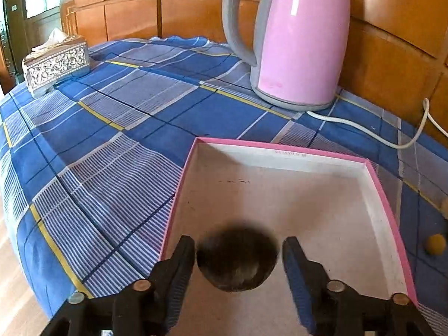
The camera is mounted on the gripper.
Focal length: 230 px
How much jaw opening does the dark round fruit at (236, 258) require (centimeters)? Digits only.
4.1

